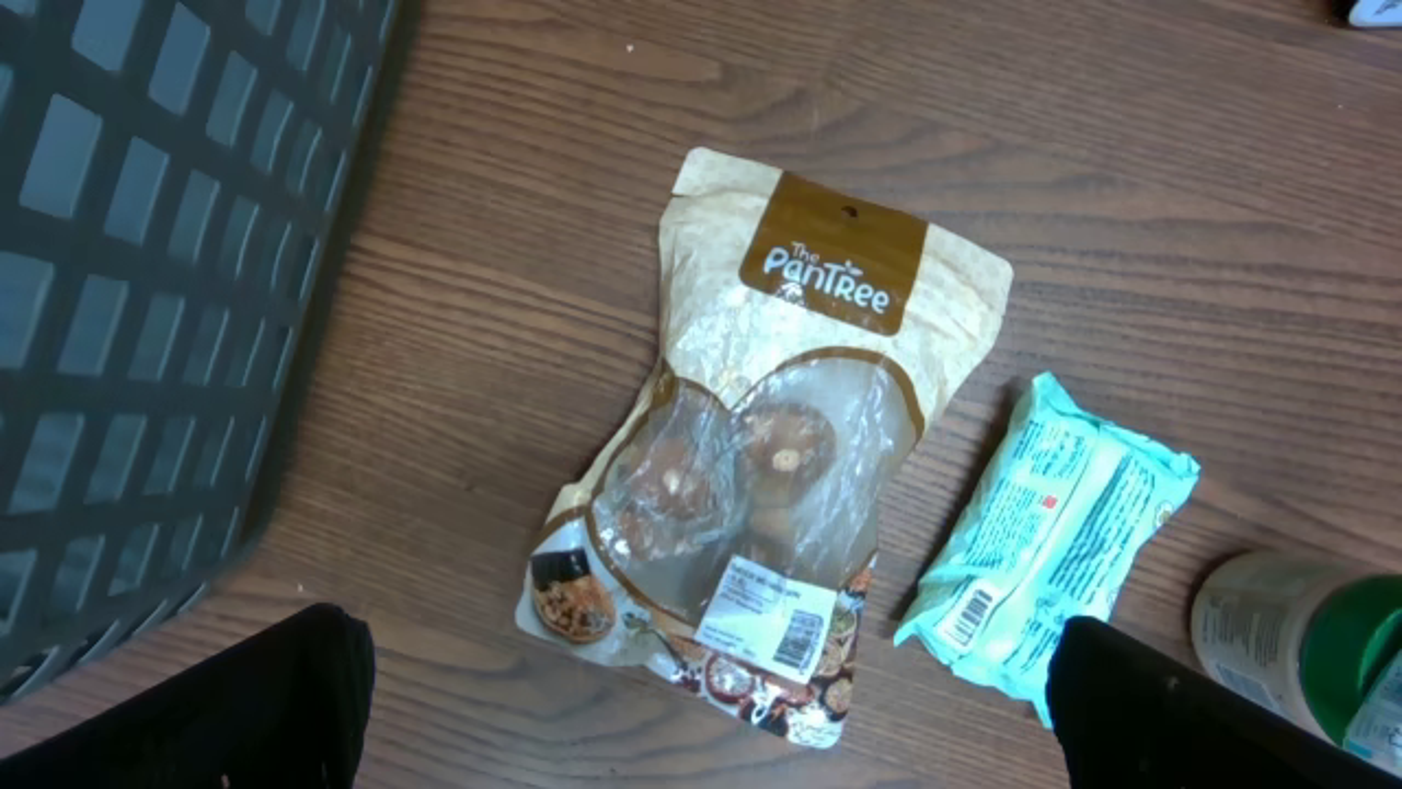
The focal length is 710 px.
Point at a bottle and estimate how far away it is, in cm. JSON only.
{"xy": [1297, 616], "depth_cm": 25.6}
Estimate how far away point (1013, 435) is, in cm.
29.2
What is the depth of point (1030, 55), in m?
0.326
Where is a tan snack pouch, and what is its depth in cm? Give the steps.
Position in the image: (704, 557)
Edges: (670, 681), (859, 199)
Size in the image = √((859 − 670)² + (681 − 199)²) = 518 px
Real size ≈ 21.9 cm
Distance = focal length × real size / size in the image = 710 × 21.9 / 518 = 30.0 cm
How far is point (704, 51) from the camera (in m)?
0.328
